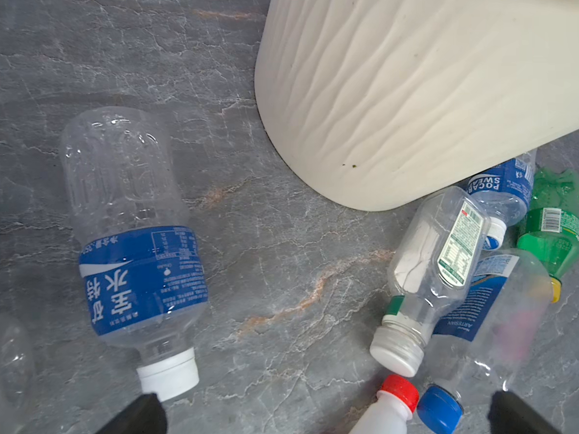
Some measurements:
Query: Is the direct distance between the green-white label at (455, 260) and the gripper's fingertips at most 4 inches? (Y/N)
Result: N
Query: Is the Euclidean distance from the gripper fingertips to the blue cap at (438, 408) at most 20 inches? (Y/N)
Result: Y
